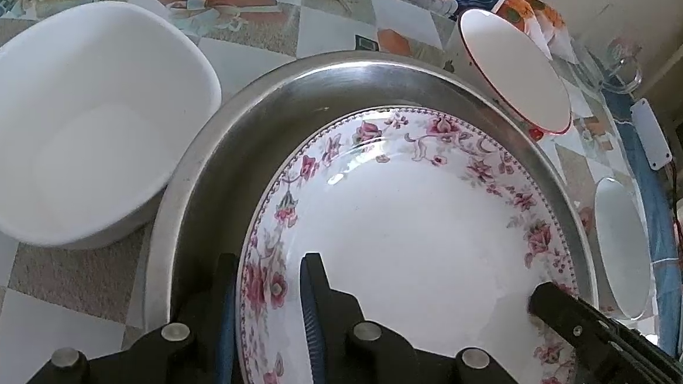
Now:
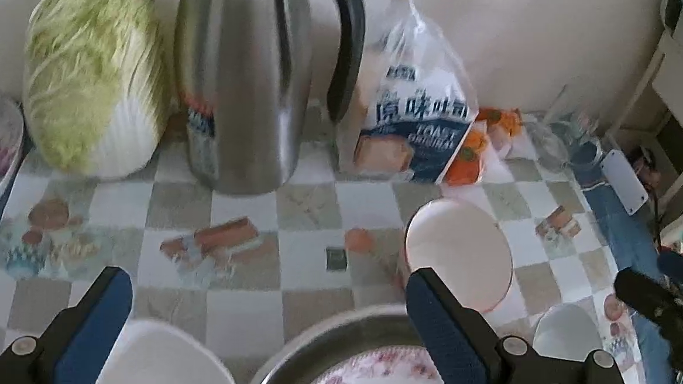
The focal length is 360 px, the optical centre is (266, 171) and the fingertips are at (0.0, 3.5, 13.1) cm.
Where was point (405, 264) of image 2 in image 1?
[459, 46]
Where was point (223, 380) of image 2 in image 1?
[207, 88]
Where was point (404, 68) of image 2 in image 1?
out of view
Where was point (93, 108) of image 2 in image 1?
out of view
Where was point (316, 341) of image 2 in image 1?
[350, 74]
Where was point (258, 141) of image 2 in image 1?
out of view
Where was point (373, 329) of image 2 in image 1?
[427, 88]
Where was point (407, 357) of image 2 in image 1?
[467, 142]
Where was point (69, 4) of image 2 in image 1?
out of view
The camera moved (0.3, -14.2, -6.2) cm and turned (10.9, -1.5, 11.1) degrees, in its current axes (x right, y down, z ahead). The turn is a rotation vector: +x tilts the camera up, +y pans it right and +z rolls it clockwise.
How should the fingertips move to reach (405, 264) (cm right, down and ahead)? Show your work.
Match in image 1: (459, 46)
Lens distortion: too large to triangulate
Depth ~ 27.4 cm
Right of the camera ~ 11.4 cm
Down from the camera ~ 7.6 cm
From the fingertips = (right, down, depth) - fingertips = (11.4, 7.6, 27.4) - (0.0, 3.5, 13.1) = (11.4, 4.1, 14.3) cm
Between the fingers? no
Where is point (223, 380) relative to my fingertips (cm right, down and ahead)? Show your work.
Match in image 1: (207, 88)
Lens distortion: too large to triangulate
Depth ~ 21.1 cm
Right of the camera ~ -2.9 cm
Down from the camera ~ 14.0 cm
From the fingertips = (right, down, depth) - fingertips = (-2.9, 14.0, 21.1) - (0.0, 3.5, 13.1) = (-2.9, 10.5, 8.0) cm
Between the fingers? no
